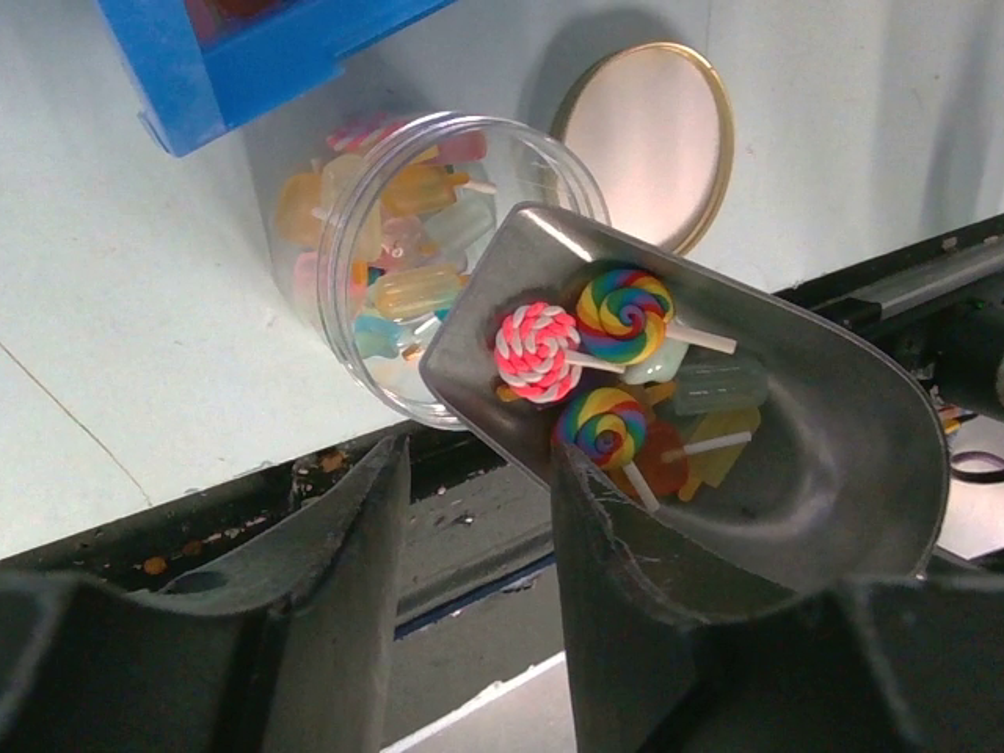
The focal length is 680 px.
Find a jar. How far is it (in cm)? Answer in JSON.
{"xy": [400, 243], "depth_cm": 20.2}
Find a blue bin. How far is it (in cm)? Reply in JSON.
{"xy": [210, 85], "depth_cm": 12.1}
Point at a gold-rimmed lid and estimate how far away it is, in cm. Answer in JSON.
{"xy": [645, 121], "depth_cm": 25.4}
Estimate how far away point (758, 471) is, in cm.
20.0
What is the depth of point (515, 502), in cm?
29.1
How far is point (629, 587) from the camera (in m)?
0.073
